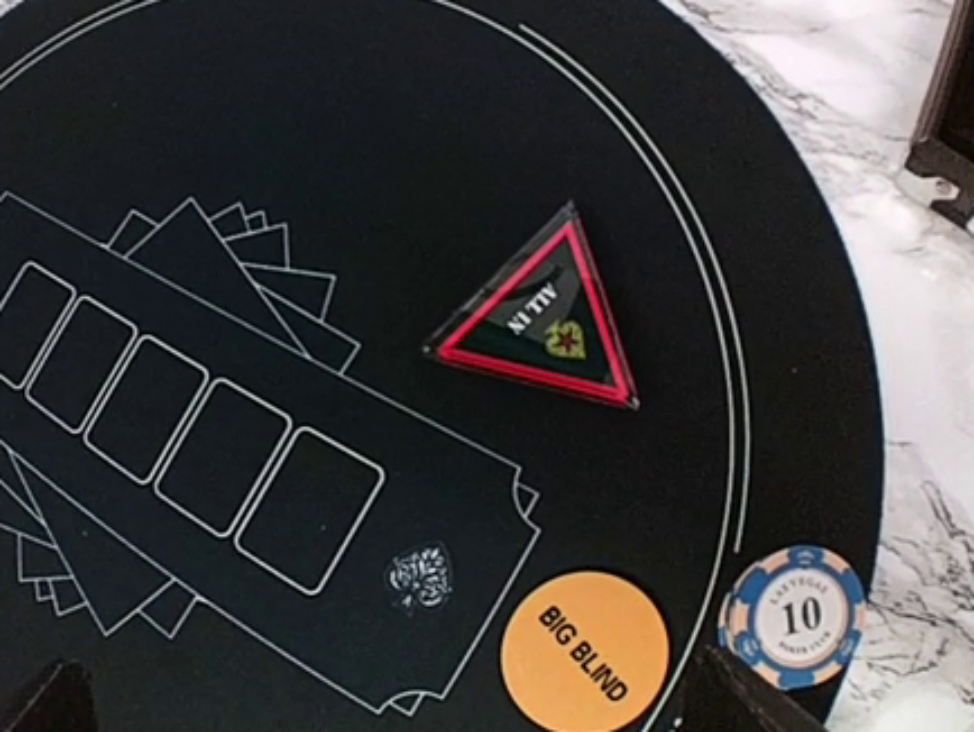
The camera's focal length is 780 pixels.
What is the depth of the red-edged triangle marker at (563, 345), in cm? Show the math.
Real span ≈ 5.7 cm
Endpoints: (495, 274), (621, 405)
Span in pixels = sqrt((621 - 495)^2 + (405 - 274)^2) = 182 px
Depth = focal length * real span / span in pixels = 780 * 5.7 / 182 = 24.4 cm
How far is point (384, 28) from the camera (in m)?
0.29
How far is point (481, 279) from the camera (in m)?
0.25
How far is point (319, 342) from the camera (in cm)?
25.6
